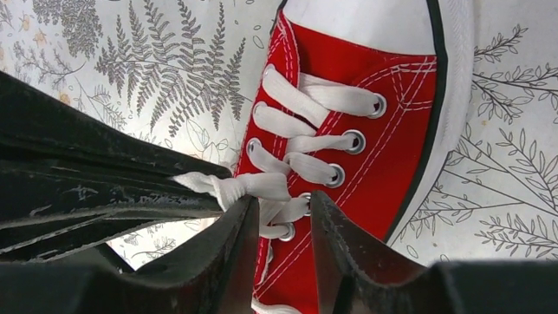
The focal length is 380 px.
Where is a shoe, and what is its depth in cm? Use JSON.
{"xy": [354, 127], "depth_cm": 14.6}
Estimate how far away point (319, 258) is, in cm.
11.3
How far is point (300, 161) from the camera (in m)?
0.153
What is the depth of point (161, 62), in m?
0.263
